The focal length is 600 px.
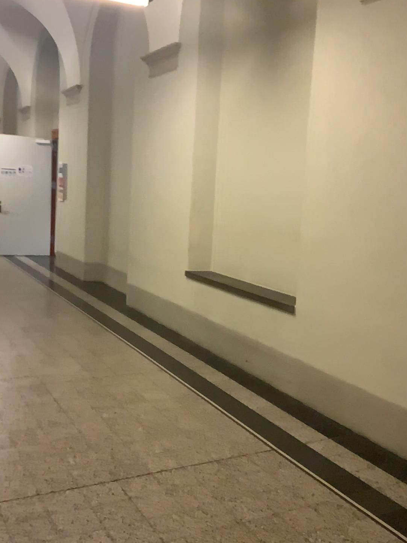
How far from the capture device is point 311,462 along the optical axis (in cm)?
353

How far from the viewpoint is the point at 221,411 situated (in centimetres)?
423

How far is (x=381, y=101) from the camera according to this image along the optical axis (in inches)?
149

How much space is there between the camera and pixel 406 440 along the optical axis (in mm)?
3693

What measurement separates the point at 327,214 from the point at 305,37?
1281mm

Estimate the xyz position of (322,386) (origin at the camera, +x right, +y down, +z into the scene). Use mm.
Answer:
(863, 833, 4441)

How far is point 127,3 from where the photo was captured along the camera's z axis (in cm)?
459

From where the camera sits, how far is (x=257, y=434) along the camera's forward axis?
12.8 ft

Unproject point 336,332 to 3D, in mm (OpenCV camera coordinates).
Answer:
(928, 427, 4253)

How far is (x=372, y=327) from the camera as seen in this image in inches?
154

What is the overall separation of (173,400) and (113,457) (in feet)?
3.26

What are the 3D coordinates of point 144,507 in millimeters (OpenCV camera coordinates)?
(-281, 1129, 2945)

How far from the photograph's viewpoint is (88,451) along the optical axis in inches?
138

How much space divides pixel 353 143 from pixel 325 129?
320 mm

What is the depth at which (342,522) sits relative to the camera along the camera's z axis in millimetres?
2929
